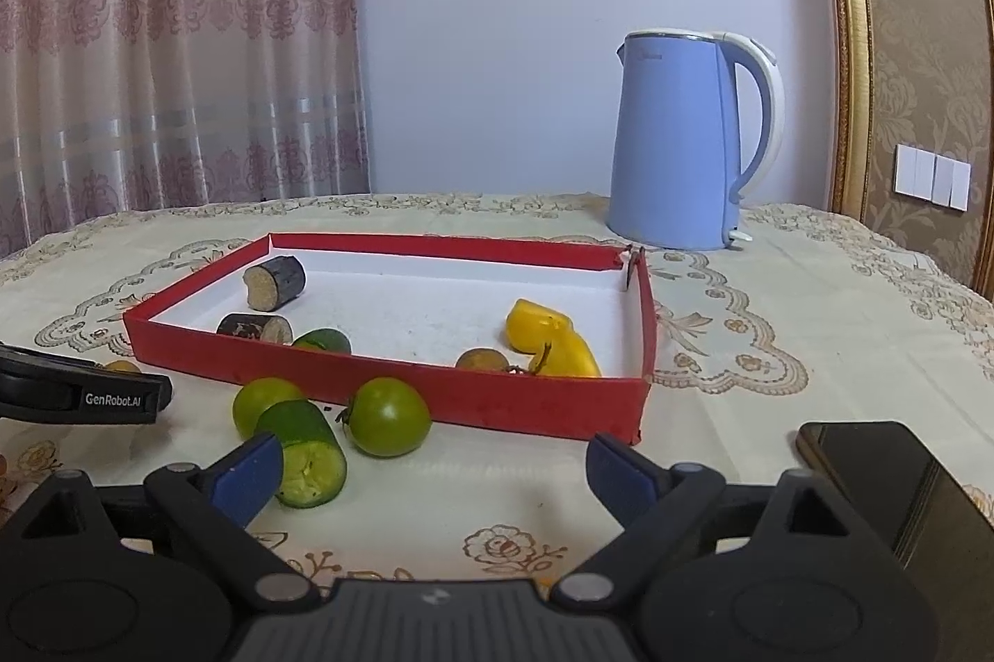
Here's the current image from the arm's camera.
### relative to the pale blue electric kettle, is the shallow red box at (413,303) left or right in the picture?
left

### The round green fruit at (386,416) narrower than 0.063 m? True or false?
true

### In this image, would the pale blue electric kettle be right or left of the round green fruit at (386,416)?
right

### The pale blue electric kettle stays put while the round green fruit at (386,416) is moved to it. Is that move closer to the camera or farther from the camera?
farther

